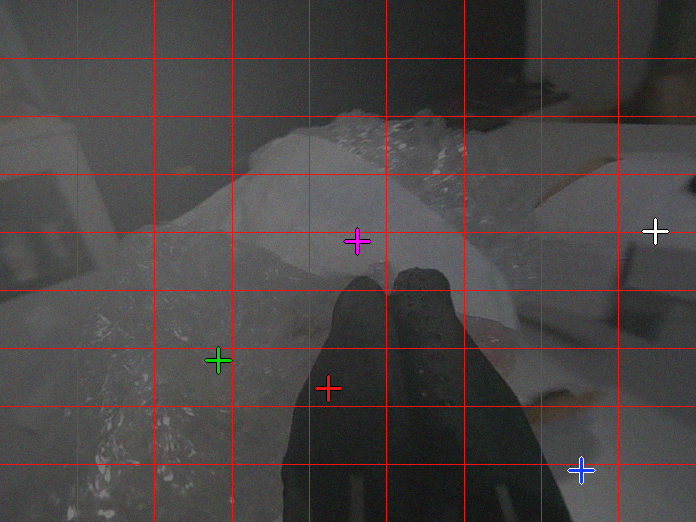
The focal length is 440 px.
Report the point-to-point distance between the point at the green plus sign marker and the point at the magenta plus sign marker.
45 millimeters or so.

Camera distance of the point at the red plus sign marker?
It's 64 millimeters away.

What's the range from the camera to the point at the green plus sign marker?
Depth: 108 millimeters.

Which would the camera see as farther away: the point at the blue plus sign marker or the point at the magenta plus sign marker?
The more distant is the point at the blue plus sign marker.

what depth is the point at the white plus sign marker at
The point at the white plus sign marker sits about 265 millimeters away.

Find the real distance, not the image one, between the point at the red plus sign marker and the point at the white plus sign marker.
approx 277 millimeters

